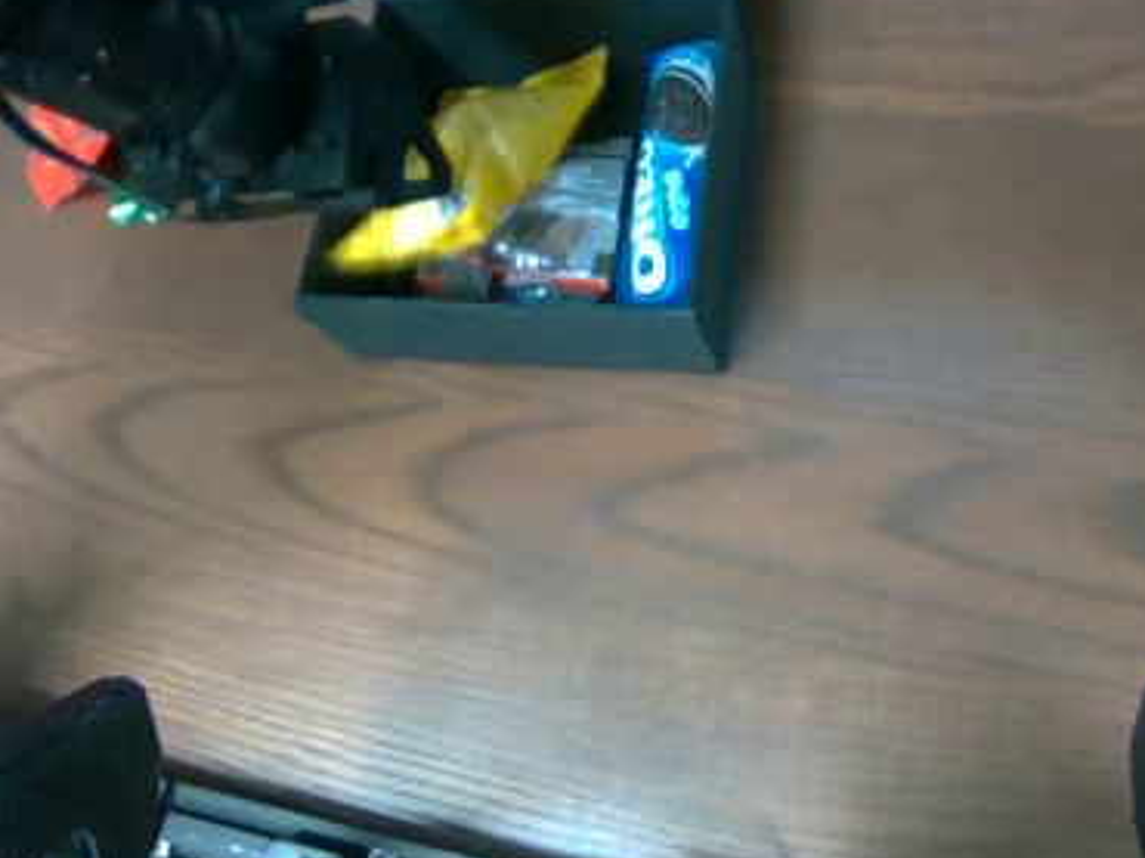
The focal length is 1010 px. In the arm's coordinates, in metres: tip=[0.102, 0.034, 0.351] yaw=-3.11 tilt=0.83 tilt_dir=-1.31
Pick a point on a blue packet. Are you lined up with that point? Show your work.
Blue packet: at (673, 162)
Where the gripper would land if lowered straight down: (847, 776)
Offset right in the picture: about -0.061 m
Offset up in the picture: about 0.282 m
Picture right, in the arm's axes = (cos(yaw), sin(yaw)) = (cos(-3.11), sin(-3.11)) = (-1.000, -0.032)
Picture up, in the arm's axes = (-sin(yaw), cos(yaw)) = (0.032, -1.000)
Move = offset right * picture right + offset up * picture up = -0.061 * (-1.000, -0.032) + 0.282 * (0.032, -1.000) = (0.070, -0.280) m
Target = tip + move = (0.102, 0.034) + (0.070, -0.280) = (0.172, -0.246) m
Length of the move = sqrt(0.070^2 + (-0.280)^2) = 0.289 m
Lined up (within 0.02 m)? 0.289 >= 0.02, so no
